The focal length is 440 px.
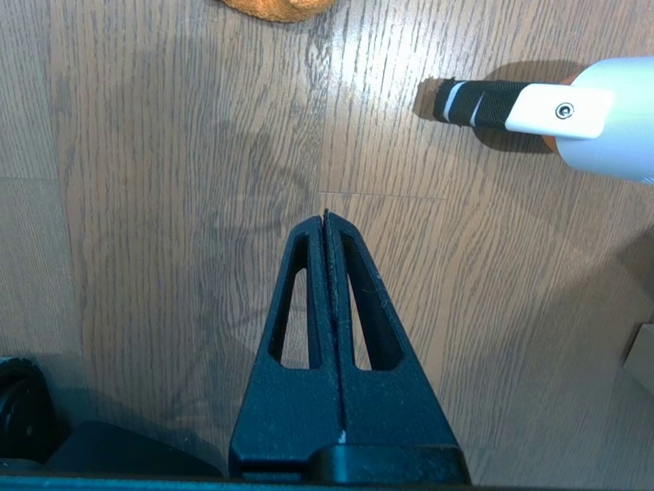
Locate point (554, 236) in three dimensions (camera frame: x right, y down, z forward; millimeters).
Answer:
(231, -10, 471)

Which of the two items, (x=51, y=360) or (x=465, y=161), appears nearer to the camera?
(x=465, y=161)

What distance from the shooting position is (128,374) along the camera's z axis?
0.48 m

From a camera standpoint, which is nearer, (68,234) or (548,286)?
(68,234)

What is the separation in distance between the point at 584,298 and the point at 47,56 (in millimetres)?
591

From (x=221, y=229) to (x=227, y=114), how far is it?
11.1 cm

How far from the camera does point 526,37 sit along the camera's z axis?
1.307 ft

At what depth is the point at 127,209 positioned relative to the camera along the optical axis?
0.42 m

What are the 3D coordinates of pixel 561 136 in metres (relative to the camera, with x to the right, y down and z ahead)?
(0.151, -0.071, 0.297)

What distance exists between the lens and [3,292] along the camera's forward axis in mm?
435

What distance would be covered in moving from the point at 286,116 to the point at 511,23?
211mm

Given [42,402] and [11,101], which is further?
[42,402]

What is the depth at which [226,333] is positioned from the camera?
0.47m

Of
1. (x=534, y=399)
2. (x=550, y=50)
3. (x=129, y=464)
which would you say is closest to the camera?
(x=550, y=50)

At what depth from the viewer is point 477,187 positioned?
0.44 metres

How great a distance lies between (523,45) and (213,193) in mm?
311

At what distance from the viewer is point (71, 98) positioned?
376 mm

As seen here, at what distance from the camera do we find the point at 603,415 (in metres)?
0.57

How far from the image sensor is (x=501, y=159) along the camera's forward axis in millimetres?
435

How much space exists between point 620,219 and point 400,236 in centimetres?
22.8

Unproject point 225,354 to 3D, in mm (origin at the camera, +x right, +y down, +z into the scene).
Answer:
(-115, 121, 480)

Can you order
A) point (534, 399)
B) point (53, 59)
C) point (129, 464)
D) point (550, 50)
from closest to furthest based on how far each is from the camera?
1. point (53, 59)
2. point (550, 50)
3. point (129, 464)
4. point (534, 399)

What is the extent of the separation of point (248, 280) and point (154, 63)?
0.22 m
